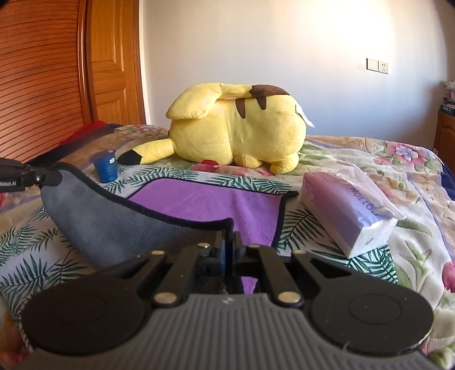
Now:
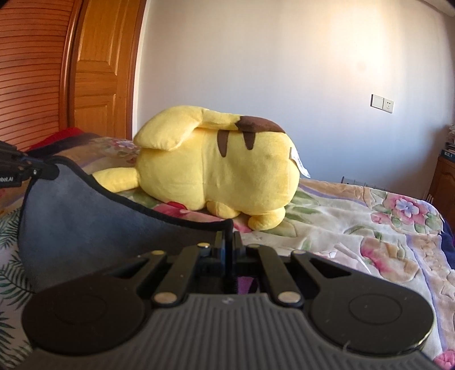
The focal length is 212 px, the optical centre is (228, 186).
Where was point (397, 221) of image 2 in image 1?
[398, 163]
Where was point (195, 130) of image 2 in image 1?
[217, 101]
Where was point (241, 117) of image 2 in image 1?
[252, 86]
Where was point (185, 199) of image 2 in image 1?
[216, 156]
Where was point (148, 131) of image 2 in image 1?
[179, 106]
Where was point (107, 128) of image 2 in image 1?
[122, 121]
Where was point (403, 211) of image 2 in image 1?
[403, 156]
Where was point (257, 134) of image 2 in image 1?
[268, 97]
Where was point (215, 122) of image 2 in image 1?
[232, 92]
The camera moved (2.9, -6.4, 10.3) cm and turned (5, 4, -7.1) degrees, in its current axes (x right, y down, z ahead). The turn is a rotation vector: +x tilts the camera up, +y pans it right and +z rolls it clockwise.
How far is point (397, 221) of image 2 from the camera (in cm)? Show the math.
Same point in image 1: (398, 163)
Lens distortion: too large to triangulate
Estimated depth ≈ 46.9 cm
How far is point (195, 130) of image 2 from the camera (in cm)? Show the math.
Same point in image 1: (217, 101)
Lens distortion: too large to triangulate
Estimated depth ≈ 44.5 cm
